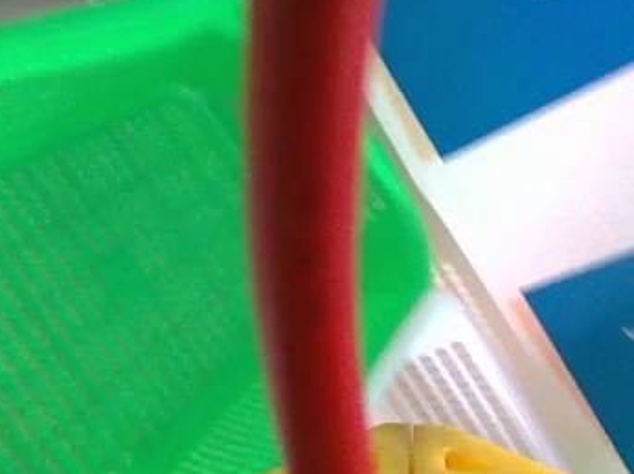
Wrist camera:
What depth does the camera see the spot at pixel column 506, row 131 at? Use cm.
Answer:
51.6 cm
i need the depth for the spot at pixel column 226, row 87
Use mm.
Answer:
545 mm
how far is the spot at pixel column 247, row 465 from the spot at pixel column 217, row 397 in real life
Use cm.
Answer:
8.2 cm
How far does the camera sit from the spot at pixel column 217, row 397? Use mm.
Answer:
471 mm
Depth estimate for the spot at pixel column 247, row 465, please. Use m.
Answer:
0.395 m
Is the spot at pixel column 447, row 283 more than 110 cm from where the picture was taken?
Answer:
no
